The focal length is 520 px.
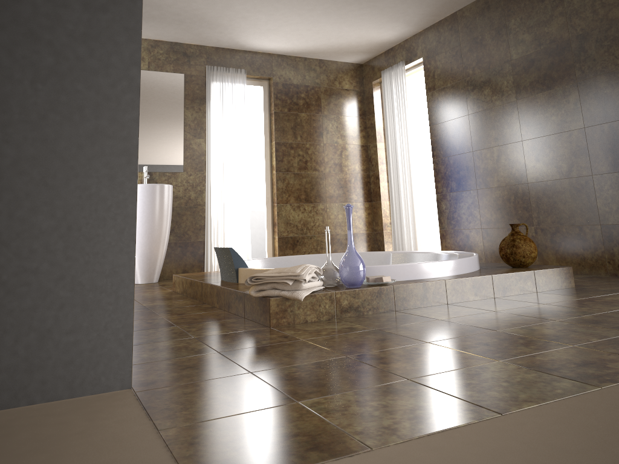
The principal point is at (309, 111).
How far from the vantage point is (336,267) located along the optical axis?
8.88 ft

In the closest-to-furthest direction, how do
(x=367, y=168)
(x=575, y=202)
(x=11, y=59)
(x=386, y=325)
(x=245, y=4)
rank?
(x=11, y=59)
(x=386, y=325)
(x=575, y=202)
(x=245, y=4)
(x=367, y=168)

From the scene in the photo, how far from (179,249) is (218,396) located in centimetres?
413

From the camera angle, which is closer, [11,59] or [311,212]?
[11,59]

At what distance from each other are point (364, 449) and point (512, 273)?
2.28 meters

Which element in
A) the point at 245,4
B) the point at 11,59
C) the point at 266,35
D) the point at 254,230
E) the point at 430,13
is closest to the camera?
the point at 11,59

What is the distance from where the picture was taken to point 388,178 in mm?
6365

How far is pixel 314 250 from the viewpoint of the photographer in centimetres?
594

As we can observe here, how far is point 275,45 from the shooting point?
236 inches

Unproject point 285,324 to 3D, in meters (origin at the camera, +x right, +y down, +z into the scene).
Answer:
(-0.11, 0.95, 2.33)

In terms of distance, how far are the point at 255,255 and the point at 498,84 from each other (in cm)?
506

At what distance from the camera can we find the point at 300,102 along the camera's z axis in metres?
6.29

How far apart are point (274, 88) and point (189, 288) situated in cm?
301

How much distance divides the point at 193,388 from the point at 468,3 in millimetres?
4507

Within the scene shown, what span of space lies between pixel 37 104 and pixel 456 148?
14.0ft

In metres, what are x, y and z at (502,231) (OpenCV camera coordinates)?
(1.68, 1.05, 4.57)

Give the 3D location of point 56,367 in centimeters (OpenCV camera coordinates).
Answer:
(-68, 68, 140)

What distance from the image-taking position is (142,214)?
481 cm

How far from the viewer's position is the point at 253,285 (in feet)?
8.05

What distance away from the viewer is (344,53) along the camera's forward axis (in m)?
6.38

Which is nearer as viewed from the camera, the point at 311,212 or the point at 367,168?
the point at 311,212

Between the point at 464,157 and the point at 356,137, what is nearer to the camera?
the point at 464,157

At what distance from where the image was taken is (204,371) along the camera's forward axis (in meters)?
1.60
